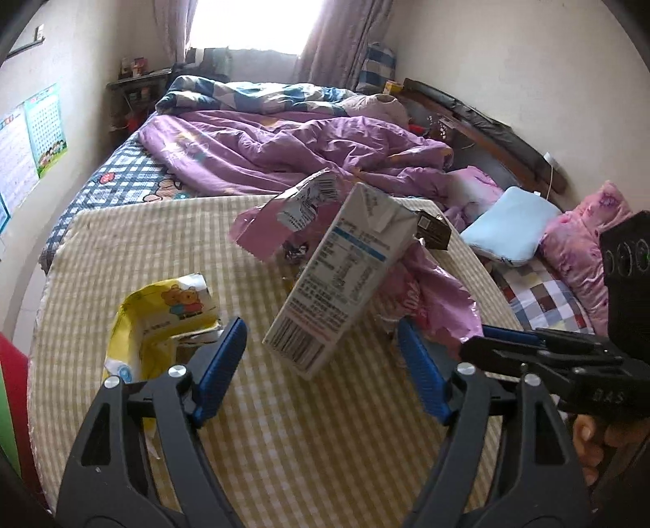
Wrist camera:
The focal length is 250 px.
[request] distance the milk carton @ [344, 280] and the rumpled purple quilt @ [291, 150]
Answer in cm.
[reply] 84.8
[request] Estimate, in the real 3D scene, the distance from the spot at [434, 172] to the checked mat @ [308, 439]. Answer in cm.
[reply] 108.0
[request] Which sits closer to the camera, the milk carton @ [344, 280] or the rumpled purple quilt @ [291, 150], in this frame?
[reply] milk carton
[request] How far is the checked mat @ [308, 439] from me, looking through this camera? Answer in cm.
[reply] 12.9
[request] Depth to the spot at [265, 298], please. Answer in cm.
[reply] 19.6
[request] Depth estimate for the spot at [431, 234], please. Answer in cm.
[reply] 27.4
